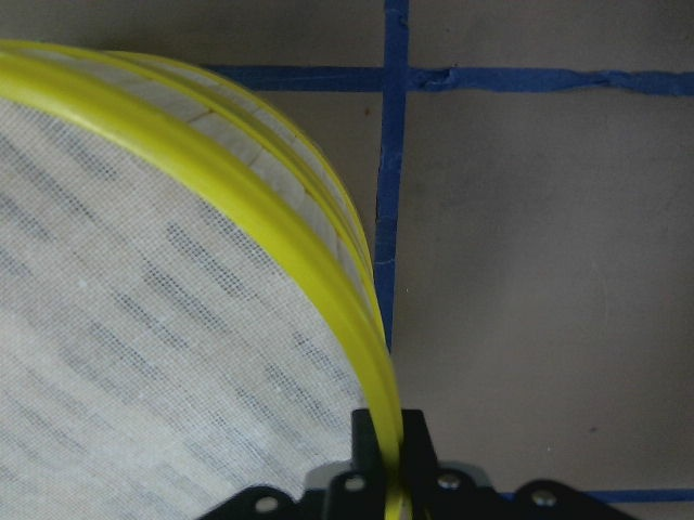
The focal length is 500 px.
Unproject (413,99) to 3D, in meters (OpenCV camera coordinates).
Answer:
(0.028, -0.069, 0.217)

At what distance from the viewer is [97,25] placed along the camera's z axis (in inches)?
7.98

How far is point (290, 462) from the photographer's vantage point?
0.17 m

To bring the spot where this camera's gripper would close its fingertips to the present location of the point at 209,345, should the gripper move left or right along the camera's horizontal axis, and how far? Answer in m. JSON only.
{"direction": "left", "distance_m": 0.056}

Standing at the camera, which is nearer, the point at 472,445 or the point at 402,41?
the point at 402,41

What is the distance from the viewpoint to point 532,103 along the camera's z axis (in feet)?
0.72

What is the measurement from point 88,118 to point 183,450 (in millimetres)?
120

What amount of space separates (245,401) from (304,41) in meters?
0.14

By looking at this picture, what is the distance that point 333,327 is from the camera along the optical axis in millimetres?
122

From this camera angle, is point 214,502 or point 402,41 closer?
point 214,502

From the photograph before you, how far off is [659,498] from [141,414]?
0.31m

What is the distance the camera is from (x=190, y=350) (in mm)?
163

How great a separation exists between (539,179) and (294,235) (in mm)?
156

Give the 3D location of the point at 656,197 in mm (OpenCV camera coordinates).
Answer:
(144, -29, 236)

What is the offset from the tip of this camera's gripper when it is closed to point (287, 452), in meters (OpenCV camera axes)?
(-0.033, 0.009, 0.014)

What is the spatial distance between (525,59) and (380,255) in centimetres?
10.6

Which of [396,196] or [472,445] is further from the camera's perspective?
[472,445]

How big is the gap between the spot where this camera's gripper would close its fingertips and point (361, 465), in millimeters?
39

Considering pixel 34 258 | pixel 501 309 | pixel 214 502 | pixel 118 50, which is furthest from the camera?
pixel 501 309

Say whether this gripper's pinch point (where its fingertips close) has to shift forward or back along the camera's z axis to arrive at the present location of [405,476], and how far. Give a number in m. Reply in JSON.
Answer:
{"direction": "back", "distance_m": 0.032}

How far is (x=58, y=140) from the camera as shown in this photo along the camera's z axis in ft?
0.44

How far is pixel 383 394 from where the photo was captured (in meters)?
0.13

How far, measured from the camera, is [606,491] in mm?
304

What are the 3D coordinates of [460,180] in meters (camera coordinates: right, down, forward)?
(0.051, -0.036, 0.231)

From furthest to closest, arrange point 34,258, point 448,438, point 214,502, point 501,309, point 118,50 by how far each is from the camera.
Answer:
point 448,438 > point 501,309 > point 118,50 > point 214,502 > point 34,258

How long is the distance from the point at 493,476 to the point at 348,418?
7.02 inches

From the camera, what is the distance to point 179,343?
0.16 meters
